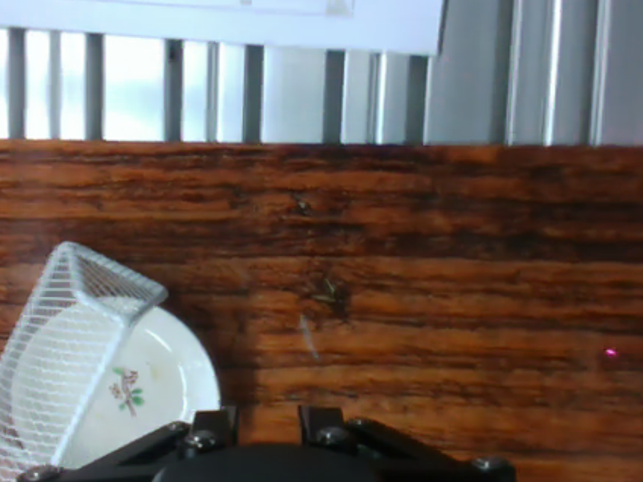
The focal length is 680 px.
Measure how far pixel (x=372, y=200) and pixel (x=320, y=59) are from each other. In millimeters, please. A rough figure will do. approx. 74mm
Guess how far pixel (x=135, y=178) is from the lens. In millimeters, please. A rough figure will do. approx. 343mm
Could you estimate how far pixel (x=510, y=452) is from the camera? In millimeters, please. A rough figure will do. approx. 349mm
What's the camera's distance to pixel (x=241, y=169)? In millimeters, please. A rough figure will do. approx. 341mm
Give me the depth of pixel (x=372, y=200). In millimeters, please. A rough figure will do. approx. 341mm
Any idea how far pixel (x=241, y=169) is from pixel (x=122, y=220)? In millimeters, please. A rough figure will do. approx. 67mm
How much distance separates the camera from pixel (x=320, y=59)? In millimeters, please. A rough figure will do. approx. 336mm
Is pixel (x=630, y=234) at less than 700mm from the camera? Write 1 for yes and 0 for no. 1
